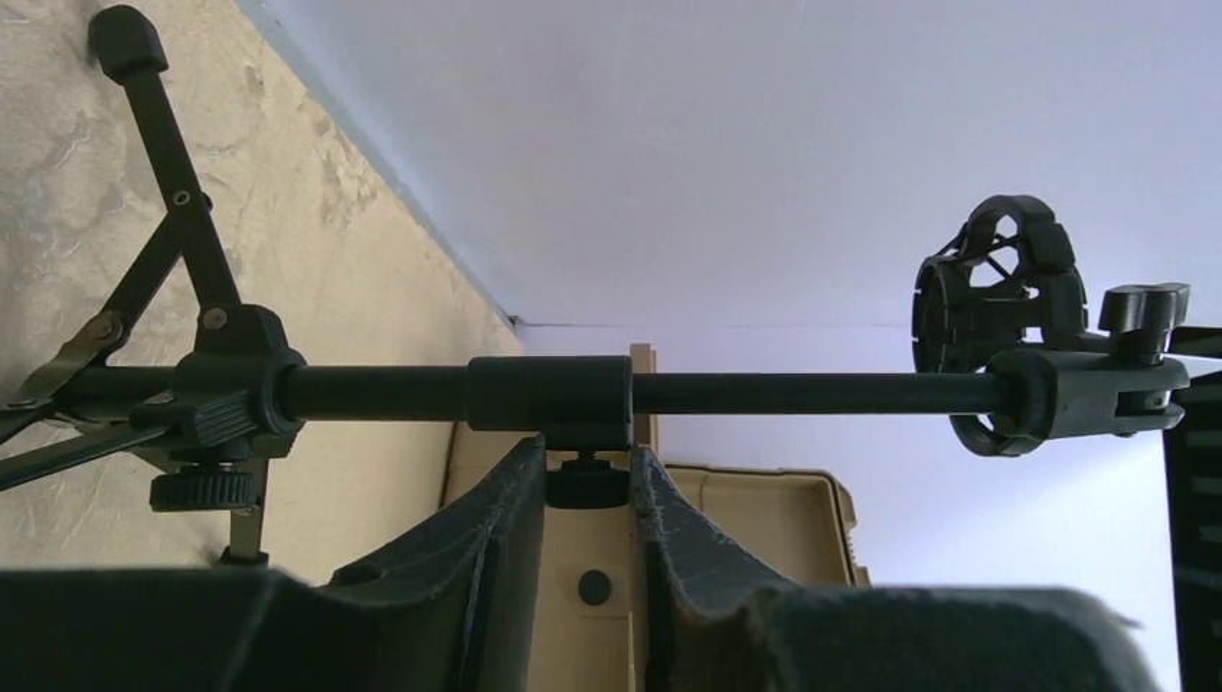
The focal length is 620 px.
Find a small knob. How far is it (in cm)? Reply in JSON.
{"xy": [585, 483], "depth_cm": 13.9}
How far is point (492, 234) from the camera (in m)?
0.57
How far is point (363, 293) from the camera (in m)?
0.36
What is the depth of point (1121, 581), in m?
0.84
